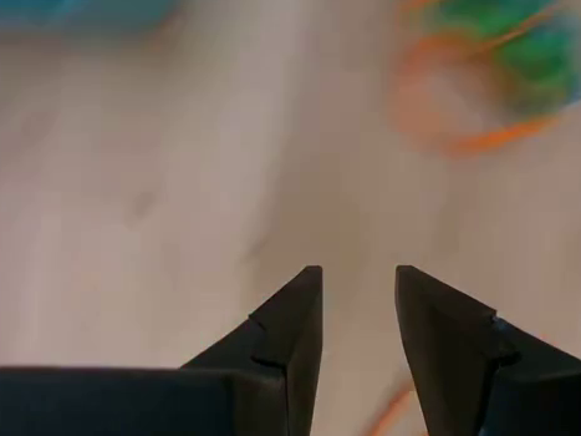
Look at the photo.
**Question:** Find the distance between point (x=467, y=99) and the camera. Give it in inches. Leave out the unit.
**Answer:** 6.9

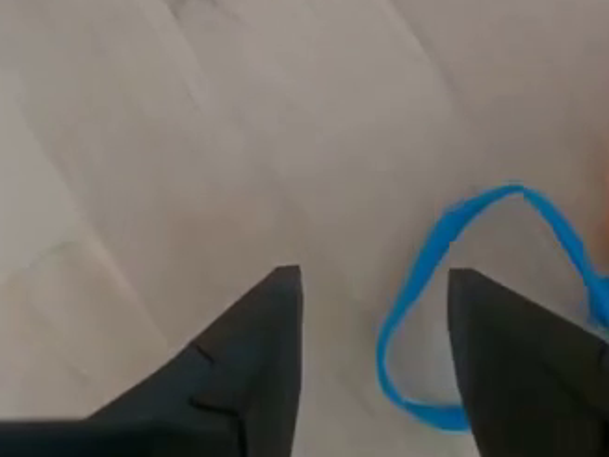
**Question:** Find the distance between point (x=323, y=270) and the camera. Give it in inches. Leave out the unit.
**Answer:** 5.9

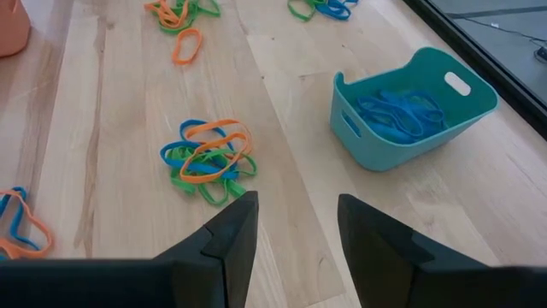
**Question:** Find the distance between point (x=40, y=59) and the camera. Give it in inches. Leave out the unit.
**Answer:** 13.3

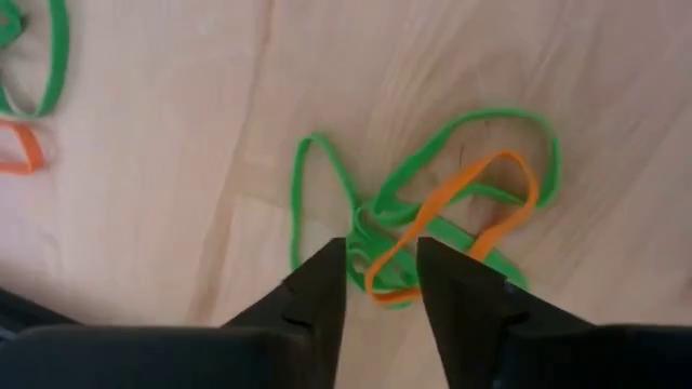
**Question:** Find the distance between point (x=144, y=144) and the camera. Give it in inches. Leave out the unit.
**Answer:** 6.1

